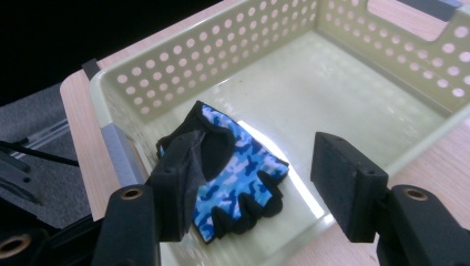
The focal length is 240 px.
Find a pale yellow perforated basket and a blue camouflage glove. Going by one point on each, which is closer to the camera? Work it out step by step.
Pale yellow perforated basket: pixel (304, 65), depth ≈ 29.3 cm
Blue camouflage glove: pixel (241, 195), depth ≈ 20.0 cm
Compare the depths: 20.0 < 29.3
Answer: blue camouflage glove
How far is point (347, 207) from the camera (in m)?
0.076
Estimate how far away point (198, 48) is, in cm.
24.9
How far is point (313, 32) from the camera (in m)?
0.320
